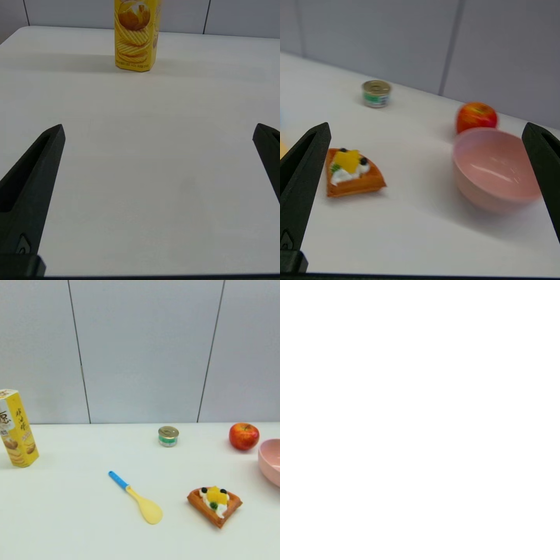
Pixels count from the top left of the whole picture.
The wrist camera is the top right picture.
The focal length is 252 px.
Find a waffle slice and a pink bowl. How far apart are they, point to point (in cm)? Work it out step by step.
Waffle slice: at (353, 172), depth ≈ 37.3 cm
Pink bowl: at (495, 171), depth ≈ 44.1 cm
Gap across the image ≈ 23.6 cm
Depth gap = 44.1 − 37.3 = 6.8 cm
Straight-line distance = √(gap across the image² + depth gap²) = √(23.6² + 6.8²) = 24.6 cm
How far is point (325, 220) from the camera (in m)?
0.360
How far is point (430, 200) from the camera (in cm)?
40.4
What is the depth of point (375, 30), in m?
0.606
